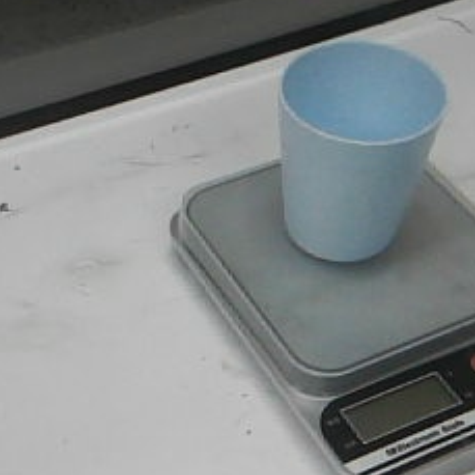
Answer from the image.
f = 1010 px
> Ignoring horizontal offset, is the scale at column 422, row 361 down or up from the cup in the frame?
Down
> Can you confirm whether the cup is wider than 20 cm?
No
